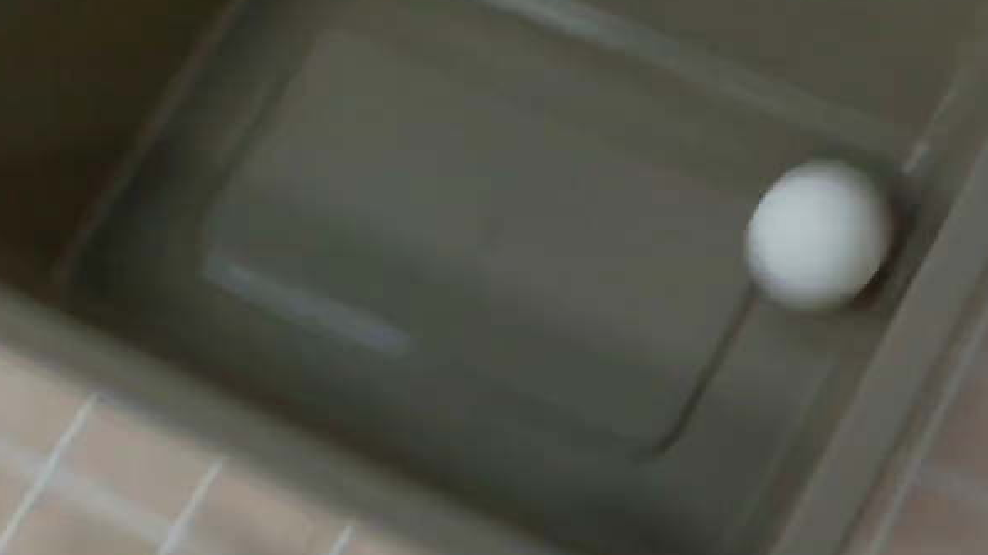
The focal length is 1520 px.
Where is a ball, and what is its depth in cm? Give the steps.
Location: (820, 219)
Endpoints: (764, 290), (872, 182)
Span in pixels = √((872 - 764)² + (290 - 182)²) = 153 px
True span ≈ 4.6 cm
Distance from the camera = focal length × true span / span in pixels = 1520 × 4.6 / 153 = 45.7 cm
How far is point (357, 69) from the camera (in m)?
0.518
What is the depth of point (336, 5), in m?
0.528
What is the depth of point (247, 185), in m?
0.509
